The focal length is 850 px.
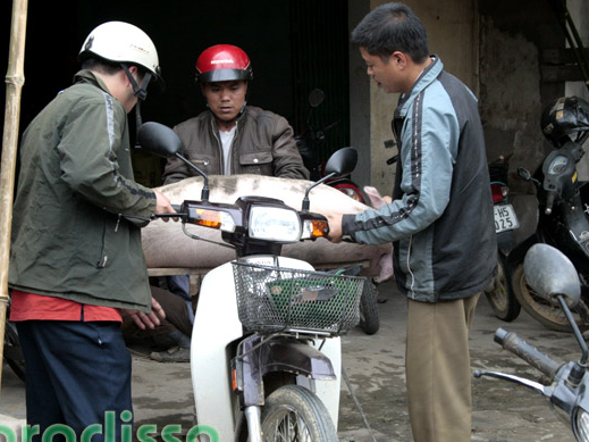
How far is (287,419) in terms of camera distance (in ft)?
9.18

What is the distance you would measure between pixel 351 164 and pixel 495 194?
359 cm

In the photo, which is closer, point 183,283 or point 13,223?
point 13,223

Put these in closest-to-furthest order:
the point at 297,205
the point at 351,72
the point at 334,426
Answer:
the point at 334,426 < the point at 297,205 < the point at 351,72

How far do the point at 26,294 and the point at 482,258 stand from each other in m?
1.60

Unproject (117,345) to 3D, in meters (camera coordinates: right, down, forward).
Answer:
(-0.58, 0.41, 2.79)

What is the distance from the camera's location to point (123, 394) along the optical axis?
2808mm

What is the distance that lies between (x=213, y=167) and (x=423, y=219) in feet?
5.23

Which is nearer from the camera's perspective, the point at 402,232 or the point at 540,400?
the point at 402,232

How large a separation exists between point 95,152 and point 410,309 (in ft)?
4.27

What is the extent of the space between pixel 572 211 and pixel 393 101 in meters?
2.48

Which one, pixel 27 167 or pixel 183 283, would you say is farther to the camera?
pixel 183 283

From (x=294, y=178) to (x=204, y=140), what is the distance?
54cm

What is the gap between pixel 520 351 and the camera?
221 centimetres

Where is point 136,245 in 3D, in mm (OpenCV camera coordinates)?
(-535, 85, 2879)

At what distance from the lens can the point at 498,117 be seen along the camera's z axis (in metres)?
8.28

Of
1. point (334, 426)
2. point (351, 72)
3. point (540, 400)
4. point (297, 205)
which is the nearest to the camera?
point (334, 426)

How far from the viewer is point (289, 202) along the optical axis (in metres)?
3.60

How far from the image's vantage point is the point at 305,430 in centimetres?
265

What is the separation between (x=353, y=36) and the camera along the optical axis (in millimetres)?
3079

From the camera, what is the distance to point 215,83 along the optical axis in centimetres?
417

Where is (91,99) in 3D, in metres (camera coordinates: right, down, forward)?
(-0.64, -0.38, 2.68)

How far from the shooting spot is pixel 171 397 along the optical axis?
4.80 metres
